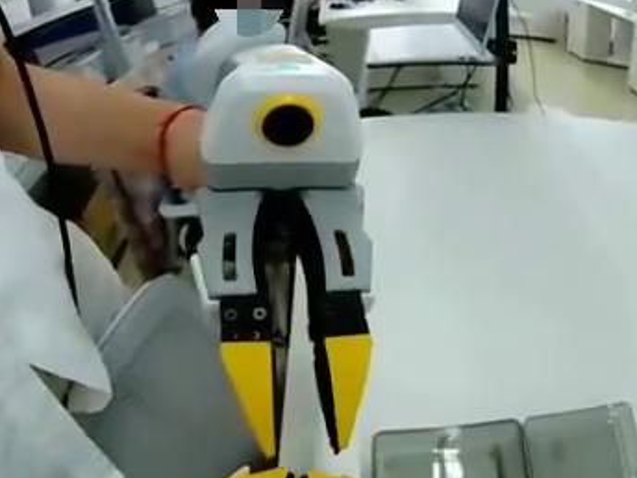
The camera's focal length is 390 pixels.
Prompt: Depth-wise, which is further back, the surface at (373,360) or the surface at (273,328)?
Response: the surface at (373,360)

Prompt: What's the depth to the surface at (412,43)?
Response: 0.804 m

Prompt: what depth is the surface at (443,206) at
Response: 0.515 m

Prompt: The surface at (534,188) closer than 1.1 m to the lens? Answer yes or no.
Response: yes

